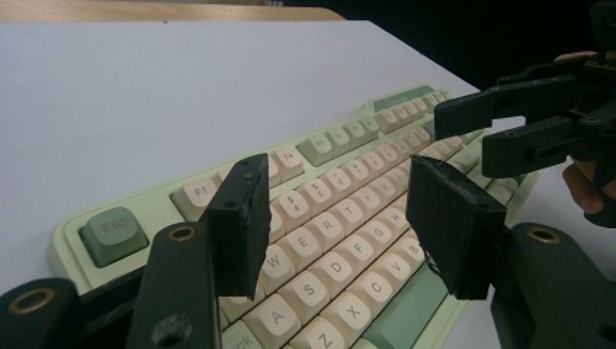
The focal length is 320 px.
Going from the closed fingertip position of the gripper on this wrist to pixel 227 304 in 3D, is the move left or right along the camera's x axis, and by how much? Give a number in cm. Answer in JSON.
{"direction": "left", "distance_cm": 4.1}

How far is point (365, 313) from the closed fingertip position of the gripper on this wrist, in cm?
6.5

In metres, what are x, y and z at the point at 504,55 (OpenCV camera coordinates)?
(0.480, -0.290, 0.763)

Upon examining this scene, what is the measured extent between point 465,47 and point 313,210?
0.855 m

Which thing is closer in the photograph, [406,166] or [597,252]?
[406,166]

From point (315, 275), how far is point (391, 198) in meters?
0.081

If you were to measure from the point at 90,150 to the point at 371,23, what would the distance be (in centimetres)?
54.4

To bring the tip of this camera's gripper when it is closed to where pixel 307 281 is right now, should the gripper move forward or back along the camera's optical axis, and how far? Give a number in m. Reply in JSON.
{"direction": "forward", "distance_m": 0.027}

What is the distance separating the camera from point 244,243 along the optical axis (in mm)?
77

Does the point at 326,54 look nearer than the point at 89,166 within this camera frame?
No

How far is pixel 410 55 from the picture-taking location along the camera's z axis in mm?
521

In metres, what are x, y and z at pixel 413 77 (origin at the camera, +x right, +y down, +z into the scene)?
(0.151, -0.139, 0.452)

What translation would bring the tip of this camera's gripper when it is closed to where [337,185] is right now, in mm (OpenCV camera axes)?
(7, 4, 72)

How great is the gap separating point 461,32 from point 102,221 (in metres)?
0.947

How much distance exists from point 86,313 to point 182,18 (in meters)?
0.420

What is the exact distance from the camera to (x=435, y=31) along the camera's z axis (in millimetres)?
884

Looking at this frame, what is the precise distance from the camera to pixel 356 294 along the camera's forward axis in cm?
14.2

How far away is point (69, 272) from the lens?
0.115m

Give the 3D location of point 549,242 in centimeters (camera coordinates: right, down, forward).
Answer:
(4.8, 1.3, 6.2)

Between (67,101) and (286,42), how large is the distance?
261mm

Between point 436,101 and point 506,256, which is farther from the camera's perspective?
point 436,101

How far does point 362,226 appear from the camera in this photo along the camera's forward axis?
17.7 centimetres

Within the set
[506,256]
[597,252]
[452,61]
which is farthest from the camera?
[452,61]

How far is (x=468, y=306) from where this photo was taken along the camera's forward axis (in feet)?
0.637

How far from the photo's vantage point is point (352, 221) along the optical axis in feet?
0.563

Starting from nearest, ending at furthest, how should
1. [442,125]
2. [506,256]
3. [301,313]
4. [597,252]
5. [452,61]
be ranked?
[506,256] < [301,313] < [442,125] < [597,252] < [452,61]

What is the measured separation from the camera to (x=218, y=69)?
11.95 inches
